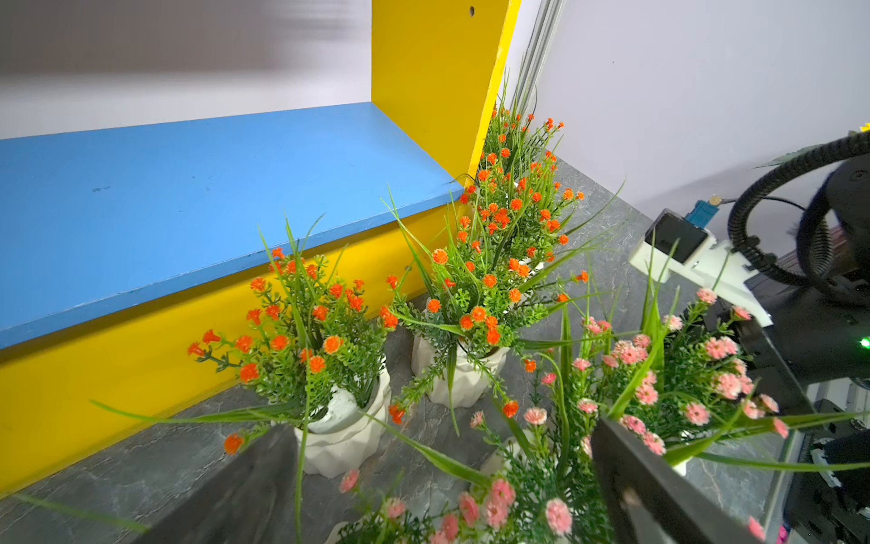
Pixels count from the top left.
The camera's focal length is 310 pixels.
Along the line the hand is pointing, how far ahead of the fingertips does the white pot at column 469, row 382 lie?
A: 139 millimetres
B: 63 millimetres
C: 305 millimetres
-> A
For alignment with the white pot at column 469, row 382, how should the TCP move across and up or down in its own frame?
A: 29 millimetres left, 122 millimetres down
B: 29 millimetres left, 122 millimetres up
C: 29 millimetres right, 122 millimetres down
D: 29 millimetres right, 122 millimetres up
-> C
